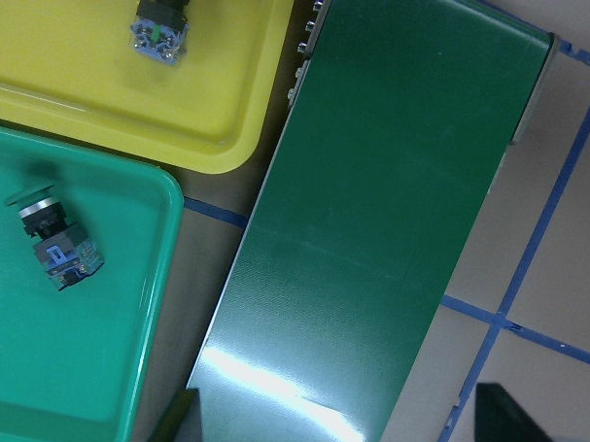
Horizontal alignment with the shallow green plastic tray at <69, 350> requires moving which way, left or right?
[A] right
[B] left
B
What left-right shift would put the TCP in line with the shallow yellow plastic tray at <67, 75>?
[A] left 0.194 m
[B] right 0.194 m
A
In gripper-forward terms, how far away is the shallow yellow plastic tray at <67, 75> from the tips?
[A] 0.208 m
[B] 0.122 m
A
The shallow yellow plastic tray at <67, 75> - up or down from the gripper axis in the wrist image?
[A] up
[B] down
A
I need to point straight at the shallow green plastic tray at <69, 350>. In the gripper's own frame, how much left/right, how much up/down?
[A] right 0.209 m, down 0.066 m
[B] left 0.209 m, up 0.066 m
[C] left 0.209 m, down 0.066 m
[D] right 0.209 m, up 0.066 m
C
